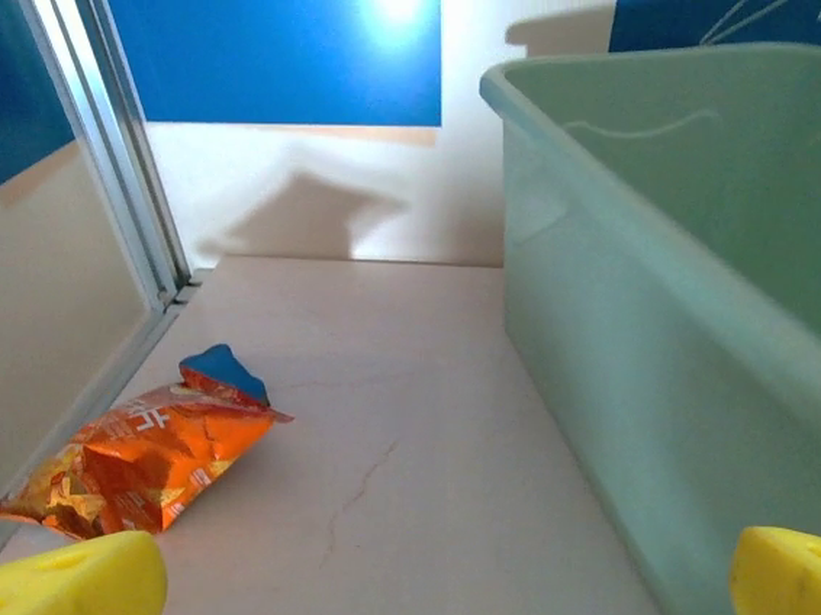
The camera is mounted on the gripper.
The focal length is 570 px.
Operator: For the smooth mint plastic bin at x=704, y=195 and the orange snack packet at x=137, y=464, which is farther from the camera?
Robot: The smooth mint plastic bin
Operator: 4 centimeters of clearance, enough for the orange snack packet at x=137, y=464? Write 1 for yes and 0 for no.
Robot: 0
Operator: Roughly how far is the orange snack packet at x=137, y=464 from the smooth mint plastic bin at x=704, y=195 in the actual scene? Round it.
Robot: 43 centimeters
